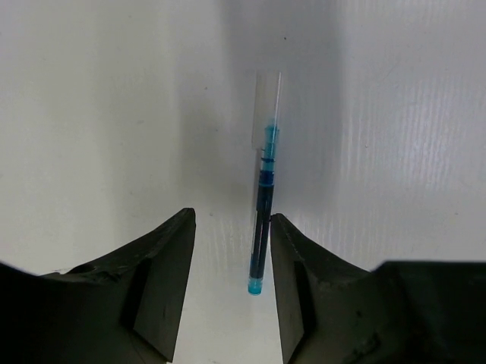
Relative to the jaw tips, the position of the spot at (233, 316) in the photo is lower.
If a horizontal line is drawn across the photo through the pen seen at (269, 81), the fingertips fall below it.
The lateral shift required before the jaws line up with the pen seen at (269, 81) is 2.0 centimetres to the right.
